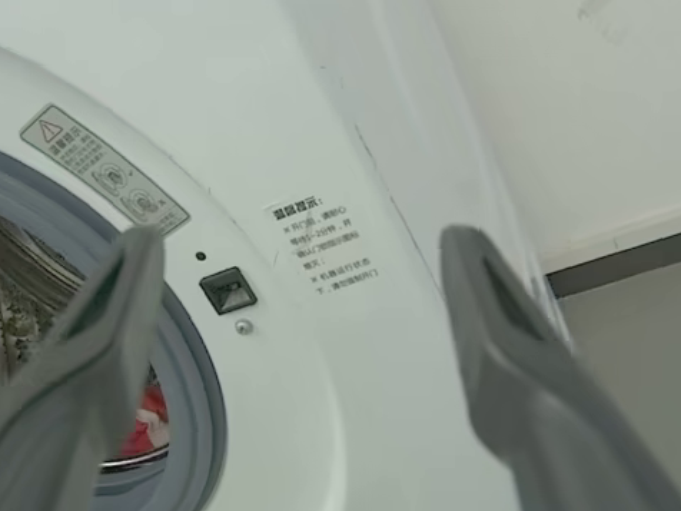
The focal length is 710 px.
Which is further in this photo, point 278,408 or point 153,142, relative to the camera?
point 278,408

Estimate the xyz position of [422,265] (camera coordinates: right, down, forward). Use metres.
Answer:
(0.035, 0.004, 0.311)

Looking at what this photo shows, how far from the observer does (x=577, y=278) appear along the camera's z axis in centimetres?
100.9

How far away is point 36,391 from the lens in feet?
0.260

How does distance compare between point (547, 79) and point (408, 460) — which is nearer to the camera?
point (408, 460)

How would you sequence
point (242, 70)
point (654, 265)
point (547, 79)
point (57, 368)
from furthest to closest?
point (654, 265) > point (547, 79) > point (242, 70) > point (57, 368)

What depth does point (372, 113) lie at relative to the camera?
31.1 cm

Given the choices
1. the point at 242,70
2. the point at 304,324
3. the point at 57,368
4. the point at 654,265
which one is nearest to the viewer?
the point at 57,368

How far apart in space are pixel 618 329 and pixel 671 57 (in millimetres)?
339

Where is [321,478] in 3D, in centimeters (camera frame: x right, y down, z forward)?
(-1.2, 12.5, 40.8)

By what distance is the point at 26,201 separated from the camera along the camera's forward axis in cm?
33.8

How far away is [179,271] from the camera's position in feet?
1.154

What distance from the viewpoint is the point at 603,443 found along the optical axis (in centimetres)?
7.7

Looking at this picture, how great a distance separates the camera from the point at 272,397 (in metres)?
0.387

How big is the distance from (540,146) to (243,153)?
0.703 metres

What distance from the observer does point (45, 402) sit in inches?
3.09

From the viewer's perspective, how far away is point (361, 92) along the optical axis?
303 millimetres

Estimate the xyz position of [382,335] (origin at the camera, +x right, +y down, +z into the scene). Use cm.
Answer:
(1.9, 3.6, 33.1)

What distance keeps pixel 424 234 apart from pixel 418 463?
0.126 meters

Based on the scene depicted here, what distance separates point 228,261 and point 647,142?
0.717m

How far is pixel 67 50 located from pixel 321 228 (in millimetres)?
127

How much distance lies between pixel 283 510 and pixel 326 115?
0.865ft

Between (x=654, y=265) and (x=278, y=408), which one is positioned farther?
(x=654, y=265)
